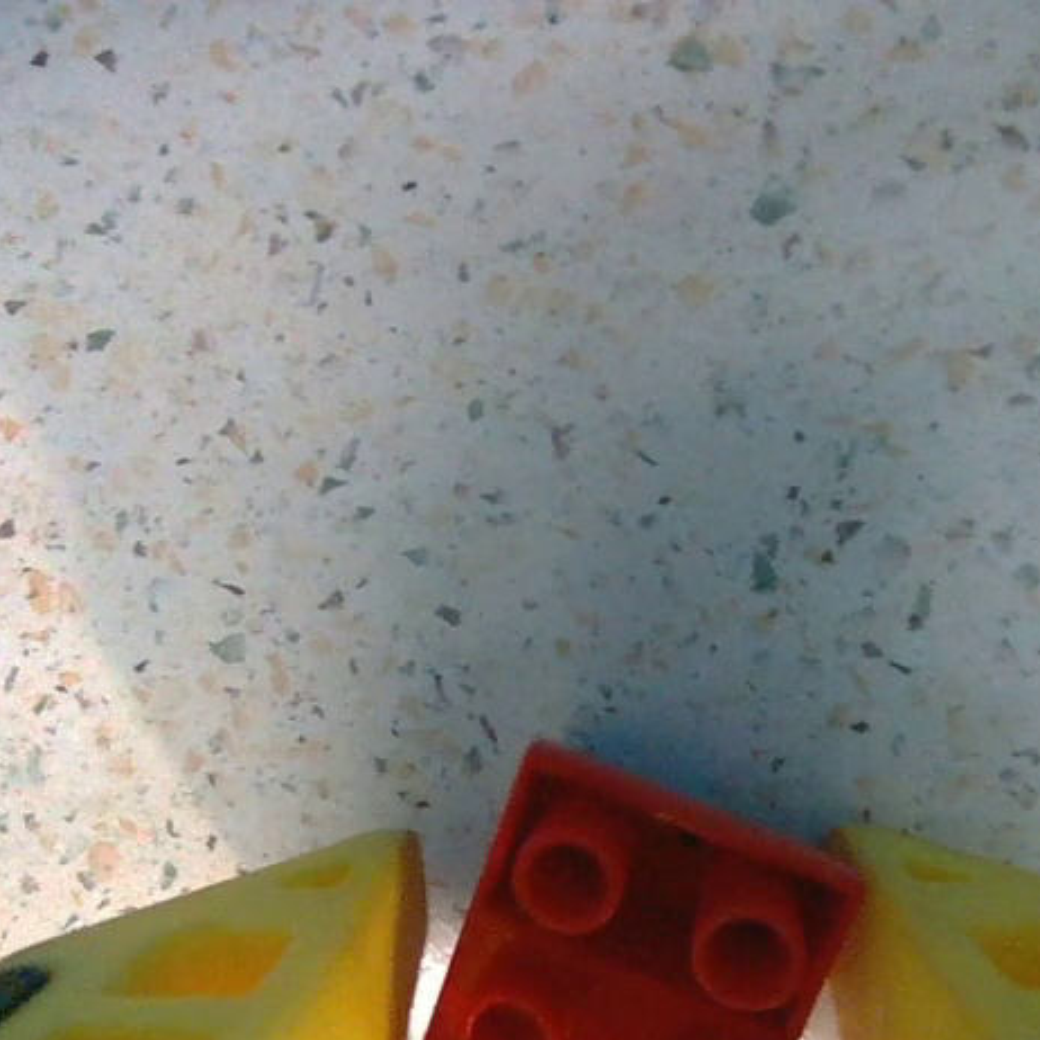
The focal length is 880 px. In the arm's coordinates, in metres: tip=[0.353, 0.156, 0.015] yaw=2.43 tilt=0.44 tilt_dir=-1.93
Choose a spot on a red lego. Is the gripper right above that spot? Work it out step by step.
Red lego: pixel (653, 939)
Spot straight below the gripper: (621, 876)
Error right in the image ~ 0.004 m
Error up in the image ~ -0.003 m
Image right, in the arm's axes = (cos(yaw), sin(yaw)) = (cos(2.43), sin(2.43)) = (-0.757, 0.653)
Image up, in the arm's axes = (-sin(yaw), cos(yaw)) = (-0.653, -0.757)
Move = error right * image right + error up * image up = 0.004 * (-0.757, 0.653) + (-0.003) * (-0.653, -0.757) = (-0.001, 0.005) m
Goal = tip + move = (0.353, 0.156) + (-0.001, 0.005) = (0.352, 0.161) m
Distance to move = sqrt((-0.001)**2 + 0.005**2) = 0.005 m
Lined up (within 0.02 m)? 0.005 < 0.02, so yes
